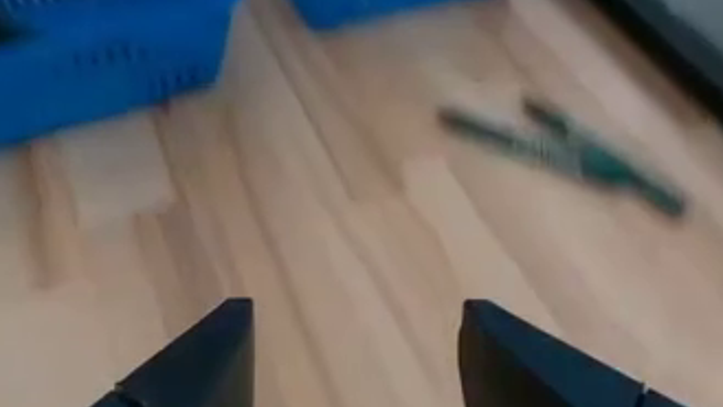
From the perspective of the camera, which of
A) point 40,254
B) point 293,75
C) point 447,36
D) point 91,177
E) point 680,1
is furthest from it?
point 680,1

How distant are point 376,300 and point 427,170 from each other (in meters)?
0.072

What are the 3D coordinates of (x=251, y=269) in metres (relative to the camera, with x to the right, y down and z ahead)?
(-0.044, 0.026, 0.282)

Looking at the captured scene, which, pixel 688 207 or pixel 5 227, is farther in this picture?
pixel 688 207

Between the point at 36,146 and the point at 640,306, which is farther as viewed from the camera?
the point at 36,146

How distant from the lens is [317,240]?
29.3 cm

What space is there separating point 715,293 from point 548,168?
84 mm

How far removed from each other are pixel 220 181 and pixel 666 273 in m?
0.188

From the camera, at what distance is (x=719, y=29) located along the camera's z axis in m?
1.827

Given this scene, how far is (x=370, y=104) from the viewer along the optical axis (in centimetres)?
34.6

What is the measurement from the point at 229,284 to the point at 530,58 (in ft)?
0.663

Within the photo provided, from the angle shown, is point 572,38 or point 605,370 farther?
point 572,38

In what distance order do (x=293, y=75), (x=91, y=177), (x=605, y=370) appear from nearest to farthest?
(x=605, y=370) → (x=91, y=177) → (x=293, y=75)

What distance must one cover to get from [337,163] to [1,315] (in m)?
0.152

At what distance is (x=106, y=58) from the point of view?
0.292 m

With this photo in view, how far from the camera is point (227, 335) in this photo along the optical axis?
0.089 meters

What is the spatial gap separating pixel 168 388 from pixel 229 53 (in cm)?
30.7

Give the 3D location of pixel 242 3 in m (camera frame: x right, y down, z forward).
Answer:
(-0.066, -0.110, 0.387)

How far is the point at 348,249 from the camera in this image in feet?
0.956

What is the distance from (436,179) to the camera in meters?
0.320

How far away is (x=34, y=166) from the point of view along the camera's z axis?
0.304 m

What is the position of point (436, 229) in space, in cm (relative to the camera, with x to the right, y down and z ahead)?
(3.0, 1.1, 30.2)

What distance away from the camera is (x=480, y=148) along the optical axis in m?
0.334
